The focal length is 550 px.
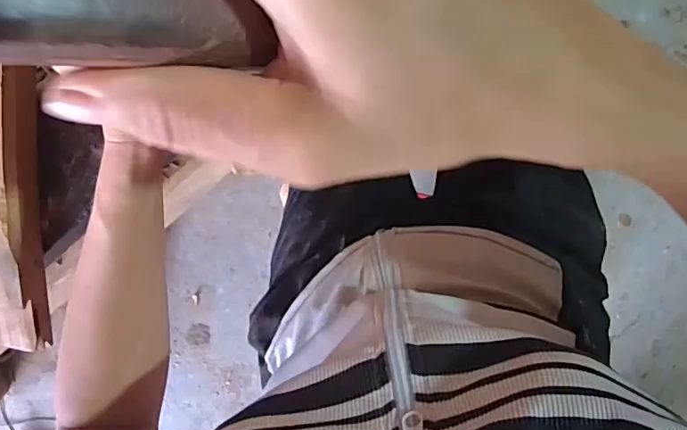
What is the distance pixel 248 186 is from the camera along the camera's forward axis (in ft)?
3.836

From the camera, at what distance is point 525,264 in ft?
1.338

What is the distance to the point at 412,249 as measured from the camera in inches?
16.31

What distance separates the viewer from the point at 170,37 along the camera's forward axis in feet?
0.343

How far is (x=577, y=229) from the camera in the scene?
49.9 centimetres

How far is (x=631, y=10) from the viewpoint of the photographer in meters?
1.051
